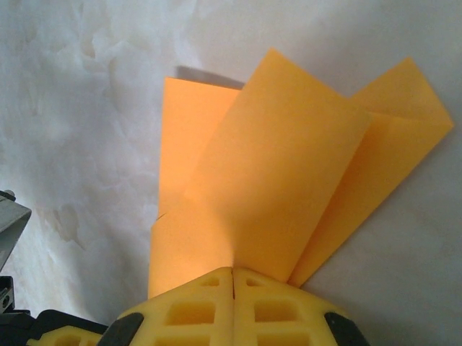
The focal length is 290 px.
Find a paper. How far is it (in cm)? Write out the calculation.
Location: (257, 158)
Endpoints: (294, 284), (309, 76)
Size in the image = √((309 − 294)² + (284 − 76)²) = 209 px
Real size ≈ 5.5 cm
Depth = focal length × real size ÷ size in the image = 290 × 5.5 ÷ 209 = 7.6 cm
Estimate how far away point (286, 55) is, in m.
0.071
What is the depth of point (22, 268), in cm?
27.0
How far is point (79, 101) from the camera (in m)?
0.145
